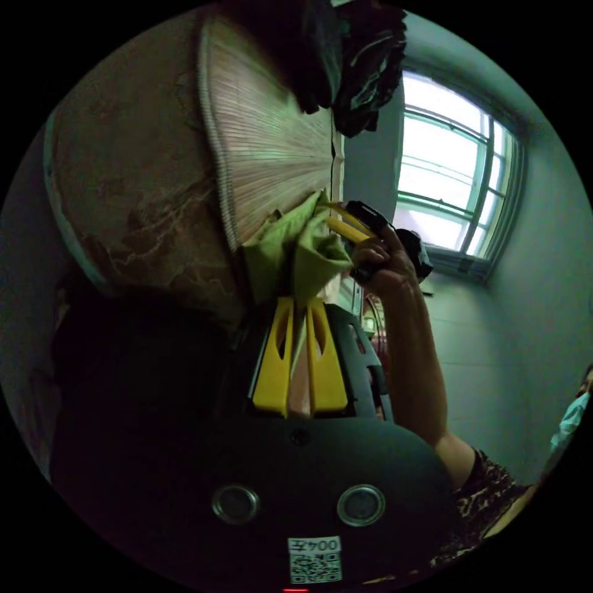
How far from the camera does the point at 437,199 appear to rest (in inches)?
80.39

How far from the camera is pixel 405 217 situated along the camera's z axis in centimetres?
246.1

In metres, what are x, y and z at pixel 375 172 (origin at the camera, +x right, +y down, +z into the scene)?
(1.163, -1.923, 2.009)

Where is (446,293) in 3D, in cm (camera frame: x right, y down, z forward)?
(248.8, -14.1, 228.2)

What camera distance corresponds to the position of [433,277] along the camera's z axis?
2541 millimetres

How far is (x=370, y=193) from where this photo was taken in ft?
7.386

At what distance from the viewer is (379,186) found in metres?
2.139

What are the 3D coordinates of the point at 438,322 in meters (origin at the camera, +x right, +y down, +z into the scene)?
(1.980, 0.288, 1.957)

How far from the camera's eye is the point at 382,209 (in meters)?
2.358

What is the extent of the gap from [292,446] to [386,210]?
311.0cm

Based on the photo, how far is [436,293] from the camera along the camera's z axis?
2.300 m

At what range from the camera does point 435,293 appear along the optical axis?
7.577 feet

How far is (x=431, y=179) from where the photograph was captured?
1.894m
